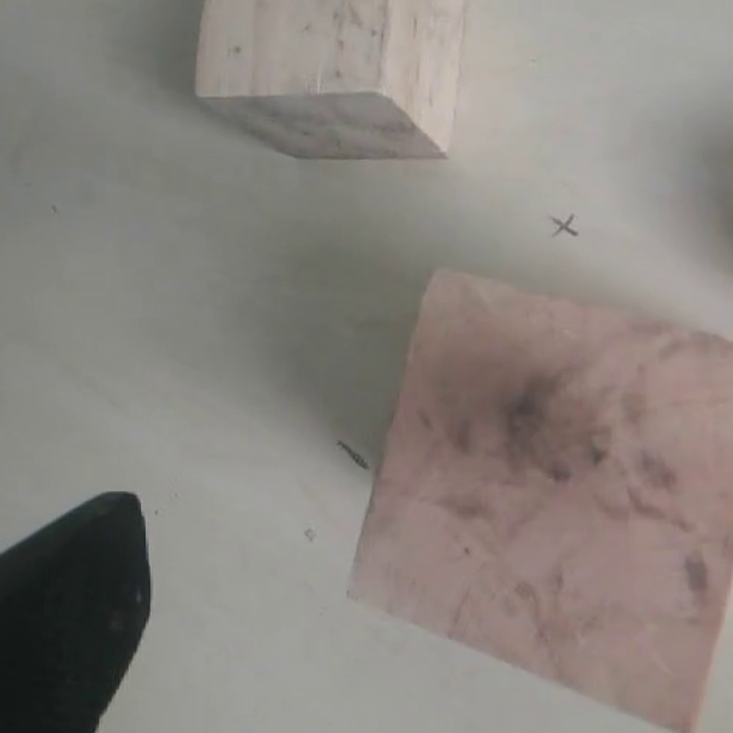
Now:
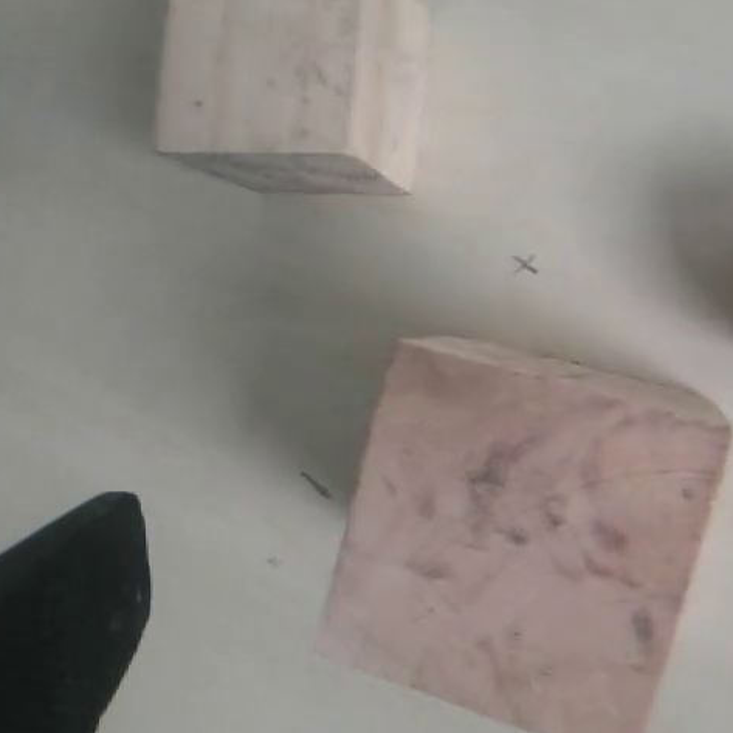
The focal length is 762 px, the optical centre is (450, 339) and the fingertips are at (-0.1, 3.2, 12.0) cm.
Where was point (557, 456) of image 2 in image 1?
[598, 385]
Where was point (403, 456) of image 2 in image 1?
[438, 387]
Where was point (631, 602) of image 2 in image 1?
[682, 545]
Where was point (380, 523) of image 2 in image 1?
[414, 457]
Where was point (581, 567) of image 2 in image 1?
[627, 506]
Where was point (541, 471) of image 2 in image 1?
[582, 402]
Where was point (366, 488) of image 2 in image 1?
[401, 422]
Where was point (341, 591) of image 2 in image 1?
[374, 529]
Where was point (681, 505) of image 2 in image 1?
out of view
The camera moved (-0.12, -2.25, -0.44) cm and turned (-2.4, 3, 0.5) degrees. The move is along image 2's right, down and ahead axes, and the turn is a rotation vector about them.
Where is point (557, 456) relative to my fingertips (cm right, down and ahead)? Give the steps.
Same point in image 1: (598, 385)
Lens distortion: small
With the camera's turn undone = (598, 385) rotated by (2.4, -3, -0.5) degrees = (557, 352)
Parallax in y = 352 − 456 = -104 px
Pixels from centre = 352 − 339 = 13 px
Depth = (focal length × move down − pixels from centre × move ahead) / parallax = (762 × (-2.25) − 13 × (-0.44)) / (-104) = (-1714.5 − (-5.72)) / (-104) = -1708.78 / (-104) = 16.4 cm
Right of the camera = (x − centre x) × depth / focal length = (557 − 450) × 16.4 / 762 = 2.3 cm
Down from the camera = (y − centre y) × depth / focal length = (456 − 339) × 16.4 / 762 = 2.5 cm
Offset = (right, down, depth) − fingertips = (2.3, 2.5, 16.4) − (-0.1, 3.2, 12.0) = (2.4, -0.7, 4.4) cm
Would closing now pinch that exact spot? no
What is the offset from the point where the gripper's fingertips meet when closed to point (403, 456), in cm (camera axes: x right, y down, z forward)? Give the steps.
Same point in image 1: (438, 387)
Lens distortion: small
With the camera's turn undone = (438, 387) rotated by (2.4, -3, -0.5) degrees = (398, 355)
Parallax in y = 355 − 456 = -101 px
Pixels from centre = 355 − 339 = 16 px
Depth = (focal length × move down − pixels from centre × move ahead) / parallax = (762 × (-2.25) − 16 × (-0.44)) / (-101) = (-1714.5 − (-7.04)) / (-101) = -1707.46 / (-101) = 16.9 cm
Right of the camera = (x − centre x) × depth / focal length = (403 − 450) × 16.9 / 762 = -1.0 cm
Down from the camera = (y − centre y) × depth / focal length = (456 − 339) × 16.9 / 762 = 2.6 cm
Offset = (right, down, depth) − fingertips = (-1.0, 2.6, 16.9) − (-0.1, 3.2, 12.0) = (-0.9, -0.6, 4.9) cm
Would closing now pinch that exact spot? no
